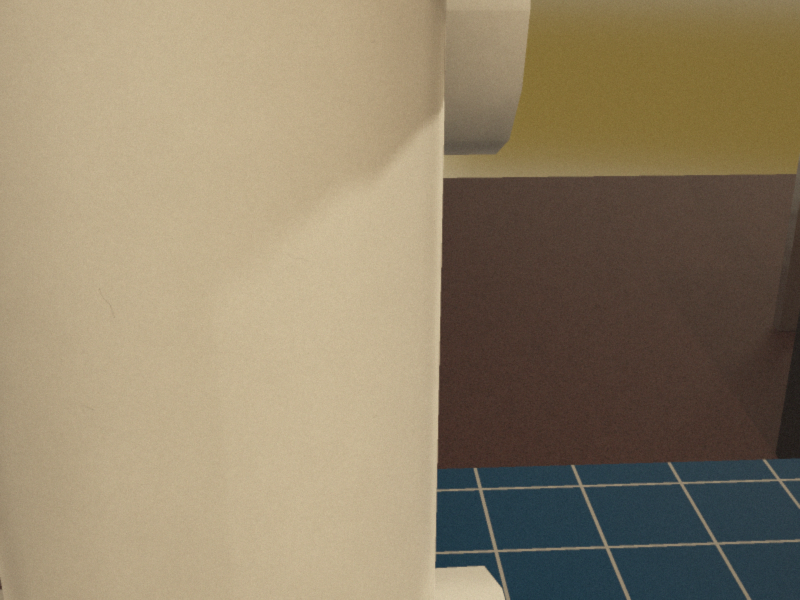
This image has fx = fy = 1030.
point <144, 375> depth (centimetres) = 14
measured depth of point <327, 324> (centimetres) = 14
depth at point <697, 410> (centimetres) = 257
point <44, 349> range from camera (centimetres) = 14
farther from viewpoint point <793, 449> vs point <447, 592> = point <793, 449>
